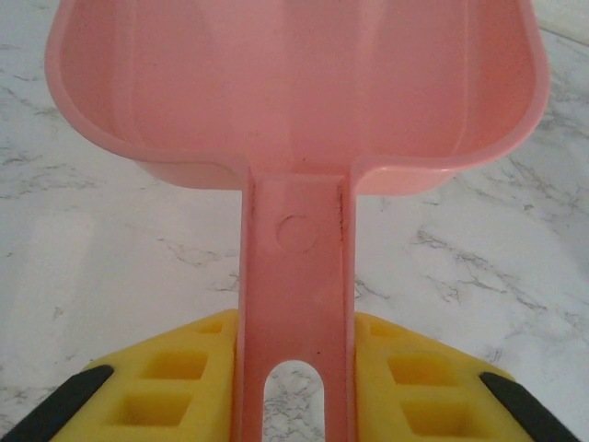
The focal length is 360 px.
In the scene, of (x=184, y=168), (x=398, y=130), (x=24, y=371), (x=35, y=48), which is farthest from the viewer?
(x=35, y=48)

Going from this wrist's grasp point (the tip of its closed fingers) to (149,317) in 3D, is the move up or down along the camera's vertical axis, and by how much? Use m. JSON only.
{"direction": "down", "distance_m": 0.023}

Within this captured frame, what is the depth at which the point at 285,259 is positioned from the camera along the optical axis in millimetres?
85

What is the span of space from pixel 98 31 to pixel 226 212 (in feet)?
0.464

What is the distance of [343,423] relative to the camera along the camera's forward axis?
75 mm

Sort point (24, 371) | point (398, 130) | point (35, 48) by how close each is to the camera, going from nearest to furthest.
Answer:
point (398, 130)
point (24, 371)
point (35, 48)

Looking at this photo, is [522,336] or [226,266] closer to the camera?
[226,266]

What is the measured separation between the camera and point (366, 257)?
260 millimetres

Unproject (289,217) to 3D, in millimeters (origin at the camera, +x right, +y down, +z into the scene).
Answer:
(-1, 0, 87)

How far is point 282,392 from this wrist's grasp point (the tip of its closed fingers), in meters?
0.121

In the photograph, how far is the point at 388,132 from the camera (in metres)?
0.124

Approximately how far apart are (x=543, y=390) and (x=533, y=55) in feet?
0.825

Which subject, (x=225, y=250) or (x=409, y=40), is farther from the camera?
(x=225, y=250)

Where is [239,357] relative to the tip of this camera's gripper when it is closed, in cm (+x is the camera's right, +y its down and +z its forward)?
(-1.2, -0.1, -1.9)

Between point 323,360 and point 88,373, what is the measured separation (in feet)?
0.152

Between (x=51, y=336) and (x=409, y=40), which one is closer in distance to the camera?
(x=409, y=40)

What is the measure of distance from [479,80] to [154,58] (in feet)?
0.370

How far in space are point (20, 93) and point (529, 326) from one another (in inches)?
15.81

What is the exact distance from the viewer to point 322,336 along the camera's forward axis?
81 millimetres

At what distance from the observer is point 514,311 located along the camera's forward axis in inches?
11.03

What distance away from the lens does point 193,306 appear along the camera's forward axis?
20.5cm

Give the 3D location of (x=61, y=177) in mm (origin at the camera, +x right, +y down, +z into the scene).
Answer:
(-140, -26, 216)

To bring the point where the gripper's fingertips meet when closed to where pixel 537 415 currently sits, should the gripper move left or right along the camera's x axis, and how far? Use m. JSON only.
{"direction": "right", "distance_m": 0.037}

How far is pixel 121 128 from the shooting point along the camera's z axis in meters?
0.116

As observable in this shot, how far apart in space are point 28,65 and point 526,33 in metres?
0.294

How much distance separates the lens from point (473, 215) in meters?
0.319

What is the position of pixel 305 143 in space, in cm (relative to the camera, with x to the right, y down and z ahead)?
(0.4, -2.6, 12.3)
